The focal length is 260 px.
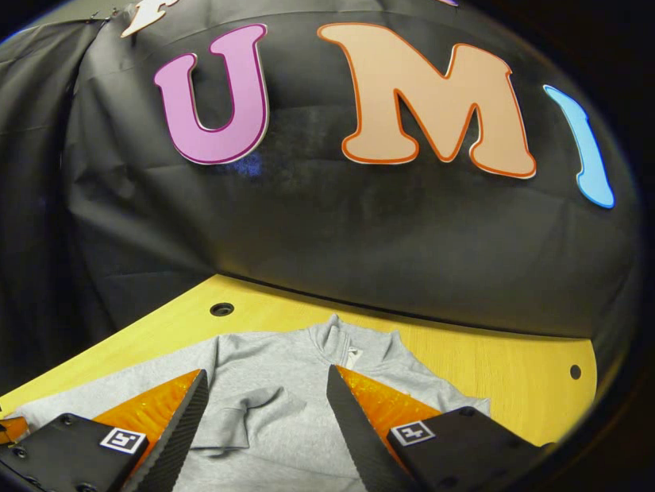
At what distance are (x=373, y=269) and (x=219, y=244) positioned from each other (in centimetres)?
35.8

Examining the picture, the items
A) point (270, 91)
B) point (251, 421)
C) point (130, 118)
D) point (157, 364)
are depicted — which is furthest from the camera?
point (130, 118)

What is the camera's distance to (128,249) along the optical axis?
593 mm

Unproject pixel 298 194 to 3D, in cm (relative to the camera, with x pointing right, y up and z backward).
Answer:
(-5.1, 10.8, -46.1)

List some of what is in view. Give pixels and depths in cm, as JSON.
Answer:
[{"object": "collar", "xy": [344, 346], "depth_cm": 41.0}]

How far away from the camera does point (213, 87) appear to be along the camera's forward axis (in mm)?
375

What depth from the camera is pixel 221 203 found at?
0.506 m

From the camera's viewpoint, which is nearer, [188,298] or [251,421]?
[251,421]

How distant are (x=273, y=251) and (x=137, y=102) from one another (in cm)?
54.3

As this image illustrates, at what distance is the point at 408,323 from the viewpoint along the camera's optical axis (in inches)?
19.35

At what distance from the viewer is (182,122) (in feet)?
1.371

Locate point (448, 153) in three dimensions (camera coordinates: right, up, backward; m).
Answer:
(0.210, 0.170, -0.364)

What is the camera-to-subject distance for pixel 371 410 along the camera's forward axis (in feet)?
0.297

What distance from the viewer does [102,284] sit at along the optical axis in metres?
0.625

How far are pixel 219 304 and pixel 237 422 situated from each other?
1.231ft

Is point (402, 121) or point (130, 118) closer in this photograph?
point (402, 121)

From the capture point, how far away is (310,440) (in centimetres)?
23.1

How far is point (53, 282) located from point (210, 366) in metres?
0.709
